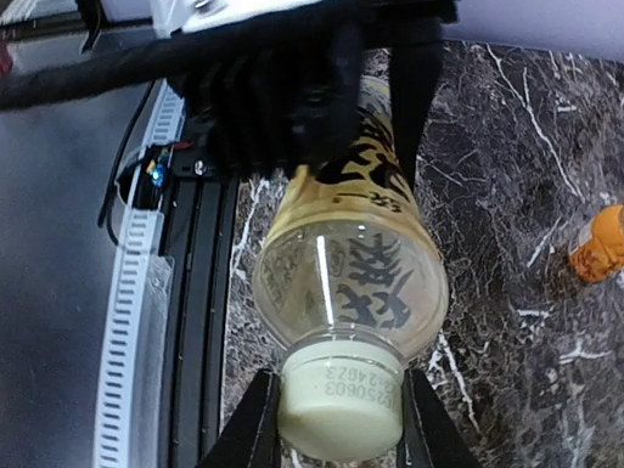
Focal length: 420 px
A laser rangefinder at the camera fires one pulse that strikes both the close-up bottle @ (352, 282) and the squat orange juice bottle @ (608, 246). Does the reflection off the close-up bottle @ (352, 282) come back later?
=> No
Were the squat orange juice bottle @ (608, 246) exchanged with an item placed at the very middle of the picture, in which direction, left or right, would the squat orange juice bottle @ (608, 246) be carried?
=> Left
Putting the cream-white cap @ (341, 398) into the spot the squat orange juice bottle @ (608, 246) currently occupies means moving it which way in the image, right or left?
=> Right
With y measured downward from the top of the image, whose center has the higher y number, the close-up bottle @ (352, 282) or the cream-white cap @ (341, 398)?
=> The cream-white cap
